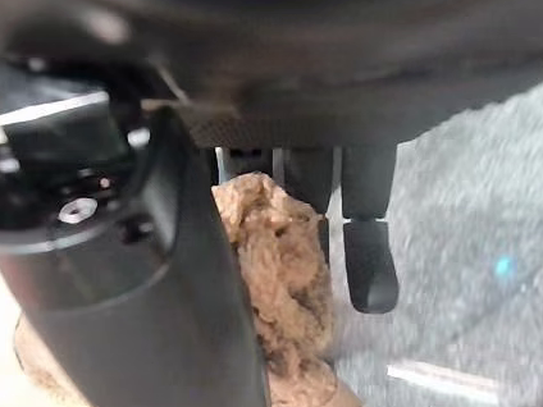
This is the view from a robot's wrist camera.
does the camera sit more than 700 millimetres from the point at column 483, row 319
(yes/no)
No.
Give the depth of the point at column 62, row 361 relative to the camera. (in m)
About 0.059 metres.
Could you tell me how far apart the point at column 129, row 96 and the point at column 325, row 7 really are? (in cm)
About 2.9 centimetres.
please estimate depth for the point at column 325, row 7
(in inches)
About 1.9 inches.
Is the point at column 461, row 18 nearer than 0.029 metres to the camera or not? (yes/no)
No.
